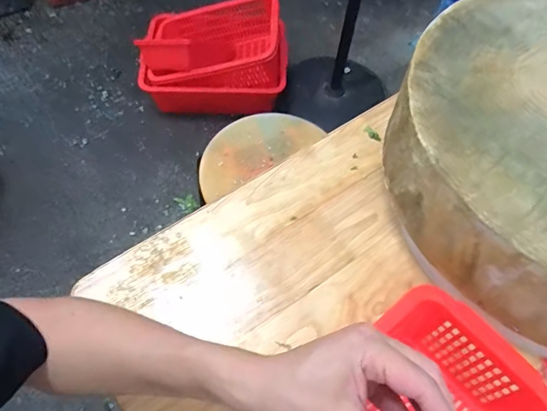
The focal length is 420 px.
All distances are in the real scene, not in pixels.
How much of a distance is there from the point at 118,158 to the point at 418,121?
1272 mm

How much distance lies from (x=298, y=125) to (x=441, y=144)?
64.4 centimetres

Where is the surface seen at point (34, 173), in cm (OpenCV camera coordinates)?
(-79.9, -10.7, 140.8)

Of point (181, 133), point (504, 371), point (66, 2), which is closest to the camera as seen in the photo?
point (504, 371)

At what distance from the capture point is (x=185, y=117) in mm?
1578

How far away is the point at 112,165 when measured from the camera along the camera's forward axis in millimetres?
1441

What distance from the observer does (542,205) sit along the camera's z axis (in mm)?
344

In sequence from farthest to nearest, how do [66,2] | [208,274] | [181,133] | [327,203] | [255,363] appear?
[66,2] → [181,133] → [327,203] → [208,274] → [255,363]

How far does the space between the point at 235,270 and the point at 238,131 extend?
1.796ft

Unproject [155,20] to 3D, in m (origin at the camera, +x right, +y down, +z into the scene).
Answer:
(-0.426, -0.668, 1.519)

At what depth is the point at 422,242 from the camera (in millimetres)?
426

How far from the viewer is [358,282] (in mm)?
468

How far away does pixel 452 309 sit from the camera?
38.0 cm

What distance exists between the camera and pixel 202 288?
0.460 metres

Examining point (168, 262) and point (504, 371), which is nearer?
point (504, 371)

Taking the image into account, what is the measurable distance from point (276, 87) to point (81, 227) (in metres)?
0.809

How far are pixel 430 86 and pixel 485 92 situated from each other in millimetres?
56

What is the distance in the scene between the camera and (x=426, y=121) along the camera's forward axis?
38.9cm

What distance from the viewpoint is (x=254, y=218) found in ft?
1.660

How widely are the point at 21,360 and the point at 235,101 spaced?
1.272 meters

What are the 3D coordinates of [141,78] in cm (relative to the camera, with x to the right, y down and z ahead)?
(-45.5, -43.7, 144.7)

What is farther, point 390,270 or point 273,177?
point 273,177

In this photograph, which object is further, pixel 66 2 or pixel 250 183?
pixel 66 2
